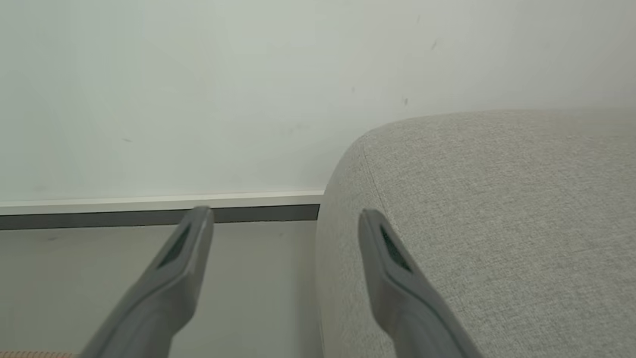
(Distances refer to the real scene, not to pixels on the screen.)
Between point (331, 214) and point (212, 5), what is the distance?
36.2 cm

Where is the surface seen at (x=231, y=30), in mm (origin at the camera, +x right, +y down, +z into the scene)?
(-131, -222, 549)

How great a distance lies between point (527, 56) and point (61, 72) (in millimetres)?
743

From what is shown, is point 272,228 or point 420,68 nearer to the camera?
point 420,68

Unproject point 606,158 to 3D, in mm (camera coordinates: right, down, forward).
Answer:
(218, -16, 291)

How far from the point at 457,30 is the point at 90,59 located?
0.565m

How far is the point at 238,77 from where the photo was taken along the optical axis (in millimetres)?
589

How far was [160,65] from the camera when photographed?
22.25 inches

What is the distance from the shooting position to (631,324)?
0.180 meters

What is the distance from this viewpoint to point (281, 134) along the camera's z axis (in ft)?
2.144

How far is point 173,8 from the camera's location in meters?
0.523

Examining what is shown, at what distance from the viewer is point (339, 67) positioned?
59.7 cm

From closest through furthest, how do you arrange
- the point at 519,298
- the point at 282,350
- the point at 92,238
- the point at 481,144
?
the point at 519,298, the point at 481,144, the point at 282,350, the point at 92,238

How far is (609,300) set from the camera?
0.192 metres

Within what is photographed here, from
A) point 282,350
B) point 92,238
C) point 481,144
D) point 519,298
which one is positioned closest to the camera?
point 519,298

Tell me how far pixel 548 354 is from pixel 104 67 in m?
0.640

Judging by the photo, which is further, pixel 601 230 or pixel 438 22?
pixel 438 22

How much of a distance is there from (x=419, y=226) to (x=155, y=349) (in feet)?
0.733

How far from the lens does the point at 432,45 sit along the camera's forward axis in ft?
1.945

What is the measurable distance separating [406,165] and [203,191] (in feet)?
1.595

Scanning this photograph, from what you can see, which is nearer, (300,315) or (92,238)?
(300,315)

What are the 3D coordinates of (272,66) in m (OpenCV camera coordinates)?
(-0.074, -0.177, 0.585)

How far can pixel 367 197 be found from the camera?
32.3 cm
